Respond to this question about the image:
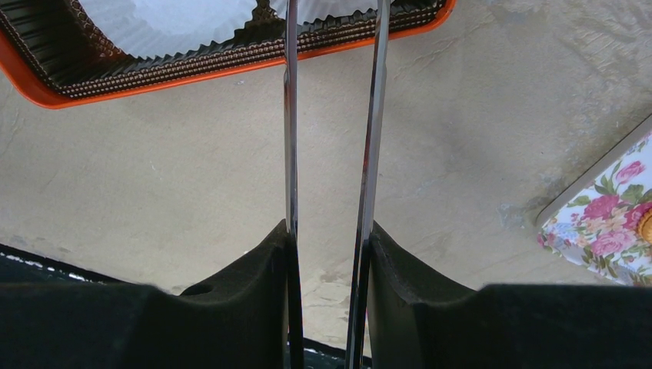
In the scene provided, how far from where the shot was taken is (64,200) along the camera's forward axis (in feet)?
0.858

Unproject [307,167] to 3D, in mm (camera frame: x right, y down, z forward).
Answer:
(-18, -16, 245)

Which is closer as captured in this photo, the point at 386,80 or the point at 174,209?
the point at 386,80

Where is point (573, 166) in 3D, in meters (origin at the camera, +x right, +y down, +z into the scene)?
(0.179, -0.018, 0.245)

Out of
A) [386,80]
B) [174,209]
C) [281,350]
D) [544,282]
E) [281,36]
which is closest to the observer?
[281,350]

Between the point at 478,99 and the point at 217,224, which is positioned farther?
the point at 217,224

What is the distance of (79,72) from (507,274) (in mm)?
359

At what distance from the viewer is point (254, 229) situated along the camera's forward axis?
28.0 centimetres

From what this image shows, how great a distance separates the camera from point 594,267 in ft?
0.941

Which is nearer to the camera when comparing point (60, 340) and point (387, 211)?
point (60, 340)

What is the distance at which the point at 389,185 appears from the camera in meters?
0.254

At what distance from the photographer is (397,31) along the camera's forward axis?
0.144 metres

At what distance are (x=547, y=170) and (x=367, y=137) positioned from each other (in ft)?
0.457

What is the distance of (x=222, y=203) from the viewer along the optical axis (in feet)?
0.867

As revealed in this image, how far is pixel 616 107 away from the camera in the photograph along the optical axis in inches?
8.58

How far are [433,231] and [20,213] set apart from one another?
0.340 meters

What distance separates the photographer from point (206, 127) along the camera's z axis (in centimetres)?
22.6

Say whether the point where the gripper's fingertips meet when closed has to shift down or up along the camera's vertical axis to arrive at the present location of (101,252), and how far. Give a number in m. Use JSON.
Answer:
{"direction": "down", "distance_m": 0.041}

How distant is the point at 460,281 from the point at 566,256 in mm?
91

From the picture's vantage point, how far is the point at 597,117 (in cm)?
22.2

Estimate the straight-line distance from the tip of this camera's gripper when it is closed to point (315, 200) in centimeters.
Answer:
11.4

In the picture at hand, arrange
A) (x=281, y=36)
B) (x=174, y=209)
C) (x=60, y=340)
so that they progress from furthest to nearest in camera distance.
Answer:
(x=174, y=209)
(x=281, y=36)
(x=60, y=340)

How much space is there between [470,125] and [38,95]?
9.49 inches

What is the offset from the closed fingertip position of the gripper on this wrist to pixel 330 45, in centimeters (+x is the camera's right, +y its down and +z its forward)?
(0.1, -7.9, -0.1)

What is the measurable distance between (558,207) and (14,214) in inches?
17.15

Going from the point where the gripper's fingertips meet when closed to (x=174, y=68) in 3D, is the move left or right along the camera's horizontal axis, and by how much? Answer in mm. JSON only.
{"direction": "left", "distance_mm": 73}

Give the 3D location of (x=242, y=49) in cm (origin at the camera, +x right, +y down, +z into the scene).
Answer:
(-4.1, -6.4, 15.2)
